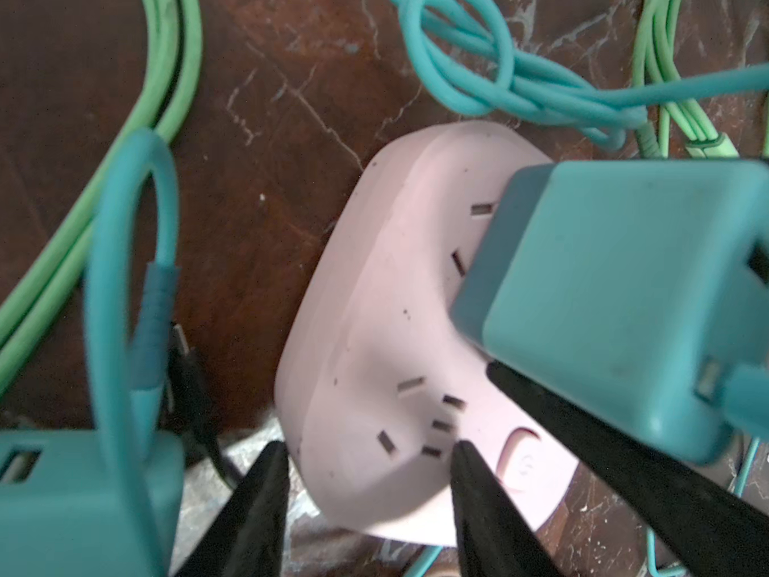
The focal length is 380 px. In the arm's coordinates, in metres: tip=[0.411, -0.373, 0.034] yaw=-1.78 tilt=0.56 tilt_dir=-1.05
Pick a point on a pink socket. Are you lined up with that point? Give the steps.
Pink socket: pixel (382, 319)
Going straight down, the gripper lands at: (367, 466)
Error right in the image ~ 0.001 m
Error up in the image ~ 0.036 m
Image right, in the arm's axes = (cos(yaw), sin(yaw)) = (cos(-1.78), sin(-1.78)) = (-0.208, -0.978)
Image up, in the arm's axes = (-sin(yaw), cos(yaw)) = (0.978, -0.208)
Move = error right * image right + error up * image up = 0.001 * (-0.208, -0.978) + 0.036 * (0.978, -0.208) = (0.035, -0.008) m
Target = tip + move = (0.411, -0.373) + (0.035, -0.008) = (0.446, -0.381) m
Distance to move = sqrt(0.035**2 + (-0.008)**2) = 0.036 m
Lined up (within 0.02 m)? 0.036 >= 0.02, so no
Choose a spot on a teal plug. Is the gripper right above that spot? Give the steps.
Teal plug: pixel (641, 307)
Going straight down, the gripper lands at: (367, 466)
Error right in the image ~ 0.020 m
Error up in the image ~ 0.046 m
Image right, in the arm's axes = (cos(yaw), sin(yaw)) = (cos(-1.78), sin(-1.78)) = (-0.208, -0.978)
Image up, in the arm's axes = (-sin(yaw), cos(yaw)) = (0.978, -0.208)
Move = error right * image right + error up * image up = 0.020 * (-0.208, -0.978) + 0.046 * (0.978, -0.208) = (0.041, -0.029) m
Target = tip + move = (0.411, -0.373) + (0.041, -0.029) = (0.452, -0.402) m
Distance to move = sqrt(0.041**2 + (-0.029)**2) = 0.050 m
Lined up (within 0.02 m)? 0.050 >= 0.02, so no
